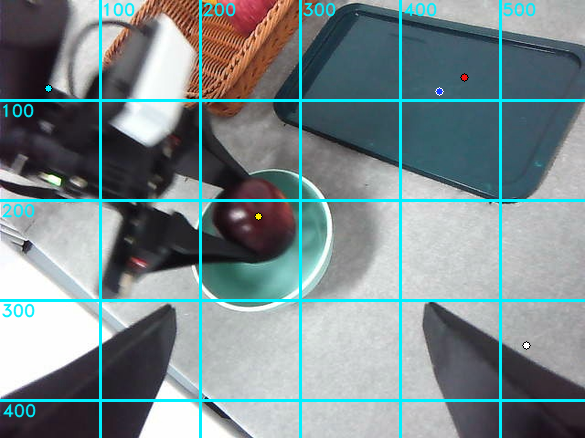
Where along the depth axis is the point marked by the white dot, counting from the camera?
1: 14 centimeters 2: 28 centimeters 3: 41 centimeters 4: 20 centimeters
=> 2
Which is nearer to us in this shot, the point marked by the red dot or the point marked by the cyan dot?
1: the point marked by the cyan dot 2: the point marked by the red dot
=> 1
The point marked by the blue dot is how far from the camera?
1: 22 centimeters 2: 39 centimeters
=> 2
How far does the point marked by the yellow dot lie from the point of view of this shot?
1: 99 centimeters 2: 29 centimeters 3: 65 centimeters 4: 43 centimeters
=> 2
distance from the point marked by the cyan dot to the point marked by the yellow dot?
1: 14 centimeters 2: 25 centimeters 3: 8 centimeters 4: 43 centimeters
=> 1
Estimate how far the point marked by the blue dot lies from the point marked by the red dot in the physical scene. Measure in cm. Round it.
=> 3 centimeters
